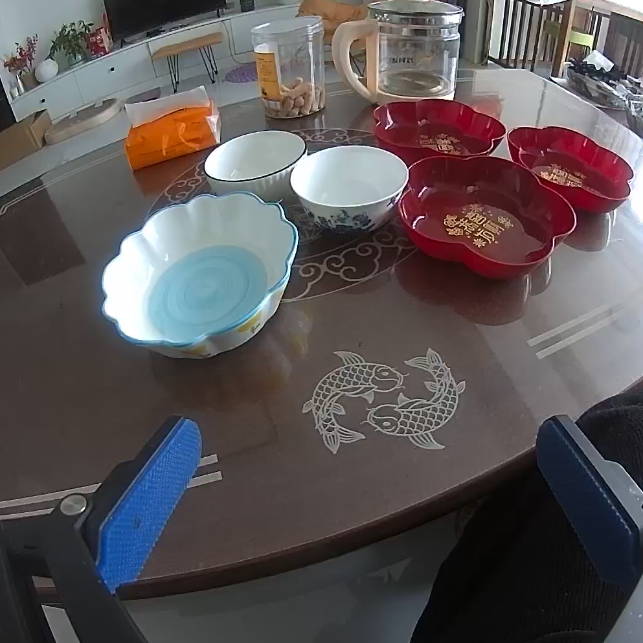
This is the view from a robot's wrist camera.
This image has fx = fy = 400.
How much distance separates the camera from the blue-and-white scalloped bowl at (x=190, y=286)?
About 342 millimetres from the camera.

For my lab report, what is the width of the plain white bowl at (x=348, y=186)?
Best guess: 108 millimetres.

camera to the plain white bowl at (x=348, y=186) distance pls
I'd say 407 millimetres.

